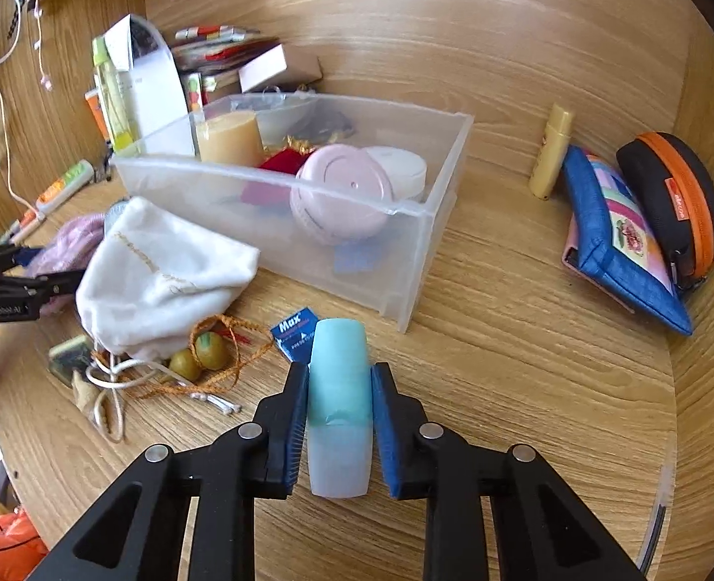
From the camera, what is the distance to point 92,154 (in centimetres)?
33.4

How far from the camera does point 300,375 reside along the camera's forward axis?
106 mm

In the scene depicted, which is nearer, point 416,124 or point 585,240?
point 585,240

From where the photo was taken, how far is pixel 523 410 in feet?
0.444

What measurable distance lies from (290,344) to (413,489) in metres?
0.102

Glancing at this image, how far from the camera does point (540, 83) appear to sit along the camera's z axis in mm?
225

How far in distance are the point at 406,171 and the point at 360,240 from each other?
4.40 inches

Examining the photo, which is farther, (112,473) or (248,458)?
(112,473)

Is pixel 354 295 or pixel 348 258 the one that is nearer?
pixel 348 258

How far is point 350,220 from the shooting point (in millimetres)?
128

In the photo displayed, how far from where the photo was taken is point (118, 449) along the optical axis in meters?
0.108

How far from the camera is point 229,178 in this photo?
0.140m

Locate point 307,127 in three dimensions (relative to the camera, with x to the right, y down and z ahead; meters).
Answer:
(-0.046, -0.159, 0.269)

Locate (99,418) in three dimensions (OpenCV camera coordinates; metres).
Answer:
(-0.135, 0.068, 0.110)

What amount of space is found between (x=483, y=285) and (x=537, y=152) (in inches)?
8.46

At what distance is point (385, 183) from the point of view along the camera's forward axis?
0.185m

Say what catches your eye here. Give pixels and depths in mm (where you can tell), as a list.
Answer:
- pink round case (348, 173): 172 mm
- candle (229, 137): 207 mm
- yellow stick (550, 149): 234 mm
- orange-zipped case (676, 199)
- clear plastic bin (421, 204)
- white drawstring pouch (161, 275): 149 mm

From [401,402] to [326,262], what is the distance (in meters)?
0.089
